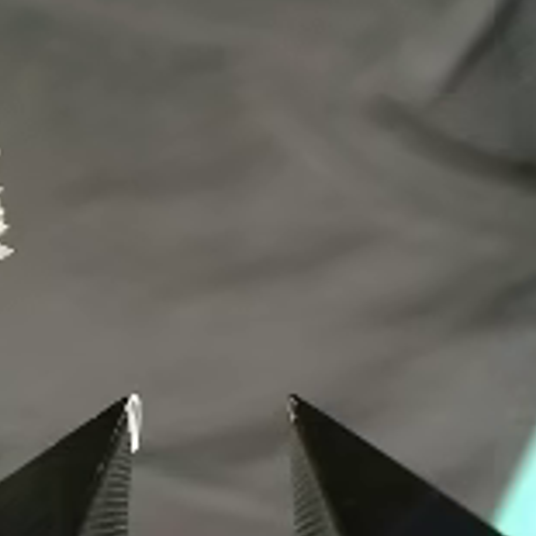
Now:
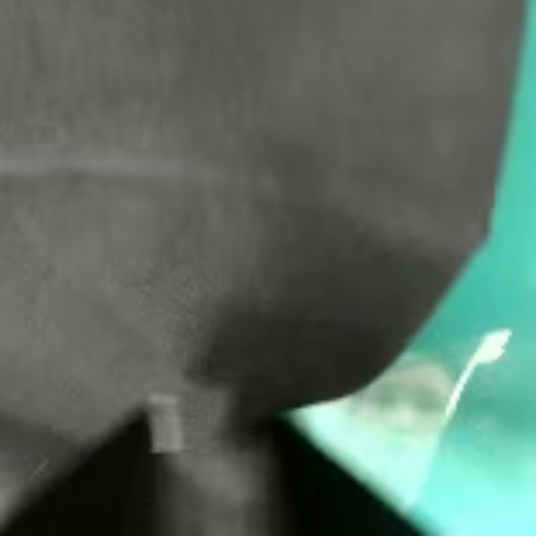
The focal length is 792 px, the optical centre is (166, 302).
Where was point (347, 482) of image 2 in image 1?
on the gripper
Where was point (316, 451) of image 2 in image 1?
on the gripper
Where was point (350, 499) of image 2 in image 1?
on the gripper
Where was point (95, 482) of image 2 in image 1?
on the gripper
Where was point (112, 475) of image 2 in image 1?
on the gripper
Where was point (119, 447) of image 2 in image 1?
on the gripper
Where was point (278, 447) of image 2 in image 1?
on the gripper
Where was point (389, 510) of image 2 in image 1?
on the gripper
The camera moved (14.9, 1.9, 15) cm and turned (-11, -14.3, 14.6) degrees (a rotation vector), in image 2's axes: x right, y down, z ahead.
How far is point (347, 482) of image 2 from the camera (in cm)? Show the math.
In image 1: it moves with the camera, so can't triangulate
Estimated depth ≈ 12.5 cm
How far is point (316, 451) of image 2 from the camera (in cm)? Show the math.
In image 1: it moves with the camera, so can't triangulate
Estimated depth ≈ 13.7 cm
